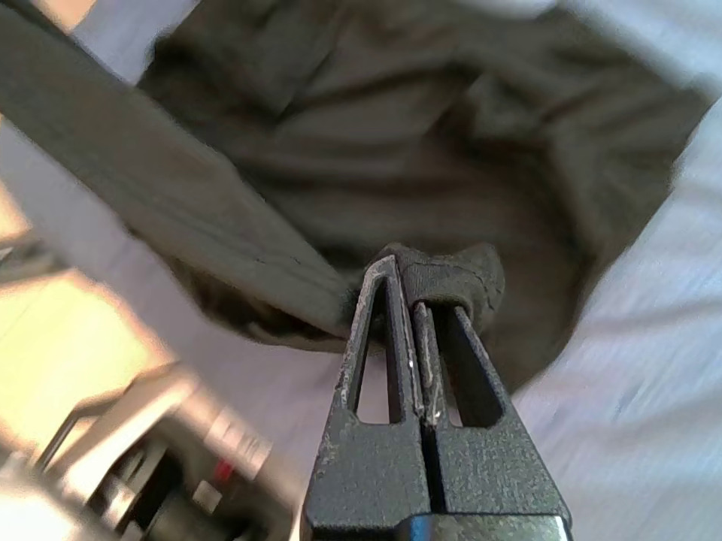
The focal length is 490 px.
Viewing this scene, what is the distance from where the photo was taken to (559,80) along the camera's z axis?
395 mm

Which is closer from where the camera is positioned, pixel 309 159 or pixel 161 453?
pixel 309 159

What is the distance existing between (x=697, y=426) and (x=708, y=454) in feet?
0.063

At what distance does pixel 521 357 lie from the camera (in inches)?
14.19

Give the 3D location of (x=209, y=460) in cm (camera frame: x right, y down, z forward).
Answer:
(-23.1, 29.0, 73.8)

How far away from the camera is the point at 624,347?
36.7 cm

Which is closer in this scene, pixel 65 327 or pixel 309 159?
pixel 309 159

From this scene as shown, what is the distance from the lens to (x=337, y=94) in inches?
16.97

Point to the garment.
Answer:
[460,279]

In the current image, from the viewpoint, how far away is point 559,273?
0.368 m

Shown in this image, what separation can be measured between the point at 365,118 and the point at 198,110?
0.548 ft

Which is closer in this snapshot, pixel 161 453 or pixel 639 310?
pixel 639 310

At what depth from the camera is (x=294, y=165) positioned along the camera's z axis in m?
0.418

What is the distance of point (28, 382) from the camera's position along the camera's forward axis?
3.757 feet

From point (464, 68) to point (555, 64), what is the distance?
0.250 ft

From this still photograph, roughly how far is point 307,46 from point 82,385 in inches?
39.98

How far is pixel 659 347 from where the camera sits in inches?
14.34

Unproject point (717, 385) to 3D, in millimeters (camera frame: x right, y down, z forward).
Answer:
(261, 85, 349)
